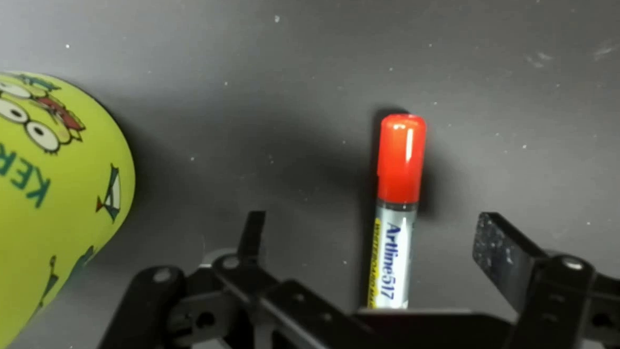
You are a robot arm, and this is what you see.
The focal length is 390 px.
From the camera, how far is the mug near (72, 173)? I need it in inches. Close to 4.7 inches.
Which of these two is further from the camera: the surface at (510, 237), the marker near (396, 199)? That's the marker near (396, 199).
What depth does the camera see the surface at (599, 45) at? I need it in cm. It's 17.2 centimetres away.
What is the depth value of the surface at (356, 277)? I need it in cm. Looks like 19.3 centimetres.
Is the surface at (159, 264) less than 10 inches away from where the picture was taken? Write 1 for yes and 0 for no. 1
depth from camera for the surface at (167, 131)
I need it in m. The depth is 0.168 metres.
